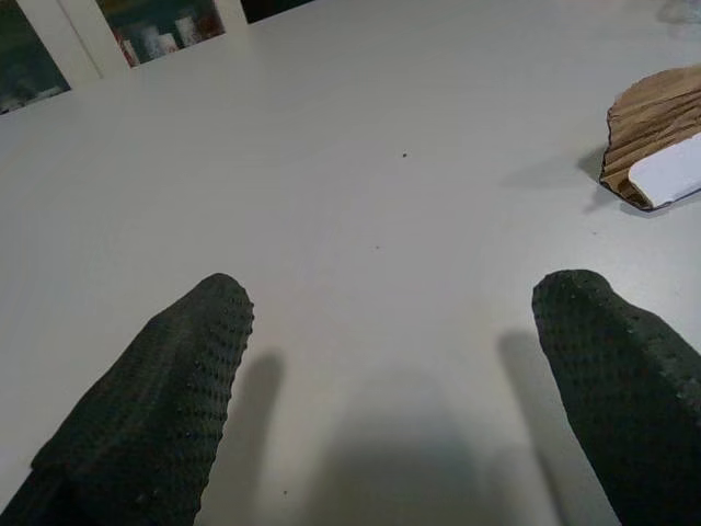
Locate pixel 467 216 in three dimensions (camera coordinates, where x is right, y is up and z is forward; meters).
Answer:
(0.046, 0.019, 0.182)

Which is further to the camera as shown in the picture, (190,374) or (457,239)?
(457,239)

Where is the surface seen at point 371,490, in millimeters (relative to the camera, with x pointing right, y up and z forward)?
(5, -55, 109)

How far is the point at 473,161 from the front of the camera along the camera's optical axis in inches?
8.35

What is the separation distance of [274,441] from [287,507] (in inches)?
0.74

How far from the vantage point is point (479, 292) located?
0.149 m

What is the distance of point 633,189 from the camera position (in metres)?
0.169

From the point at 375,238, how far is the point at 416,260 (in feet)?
0.075

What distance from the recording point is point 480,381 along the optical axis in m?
0.124

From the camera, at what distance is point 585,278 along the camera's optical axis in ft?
0.280

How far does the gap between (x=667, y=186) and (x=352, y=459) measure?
14.9cm

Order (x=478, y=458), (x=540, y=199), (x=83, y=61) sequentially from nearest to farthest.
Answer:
(x=478, y=458) < (x=540, y=199) < (x=83, y=61)

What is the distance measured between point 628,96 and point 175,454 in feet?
0.634

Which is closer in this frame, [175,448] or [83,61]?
[175,448]

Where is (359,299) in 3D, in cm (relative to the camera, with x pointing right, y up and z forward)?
(0.2, -1.3, 15.8)

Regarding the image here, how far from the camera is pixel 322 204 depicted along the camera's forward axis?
8.26 inches

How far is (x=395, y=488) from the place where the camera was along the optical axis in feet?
0.353

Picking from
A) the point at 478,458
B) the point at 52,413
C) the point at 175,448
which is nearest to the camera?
the point at 175,448

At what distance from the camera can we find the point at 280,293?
169 millimetres

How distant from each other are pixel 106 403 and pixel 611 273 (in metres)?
0.145

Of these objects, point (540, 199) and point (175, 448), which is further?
point (540, 199)

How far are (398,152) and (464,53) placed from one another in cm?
15.4

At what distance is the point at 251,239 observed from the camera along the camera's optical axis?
0.200 m
